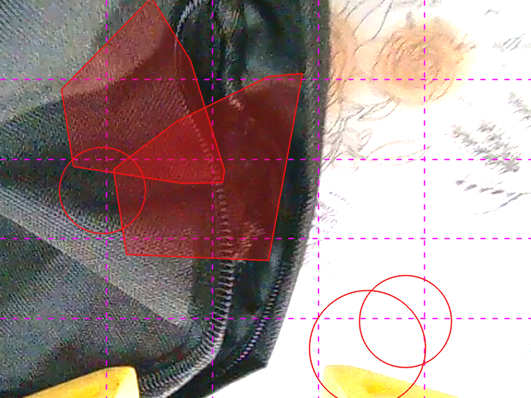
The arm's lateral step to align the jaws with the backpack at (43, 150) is 5.0 cm to the left.
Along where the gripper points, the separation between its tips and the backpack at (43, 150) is 5.9 cm.
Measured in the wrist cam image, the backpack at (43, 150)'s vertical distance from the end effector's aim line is 2.7 cm up.
